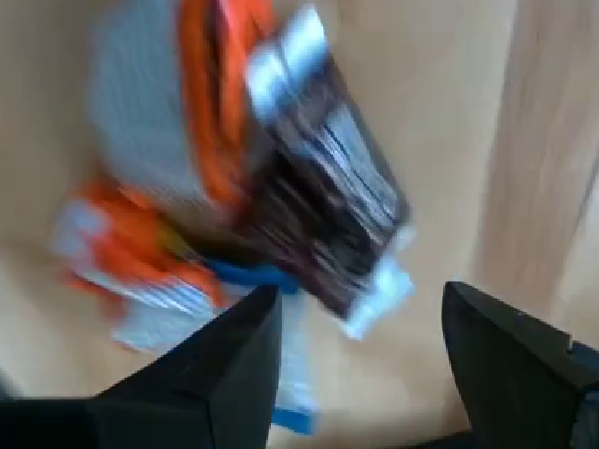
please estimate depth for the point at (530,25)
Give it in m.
0.13 meters

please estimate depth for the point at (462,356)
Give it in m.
0.09 meters

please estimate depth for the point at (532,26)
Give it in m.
0.13 meters

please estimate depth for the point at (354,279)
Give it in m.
0.14 meters

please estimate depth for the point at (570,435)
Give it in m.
0.06 meters

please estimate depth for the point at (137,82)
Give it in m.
0.10 meters

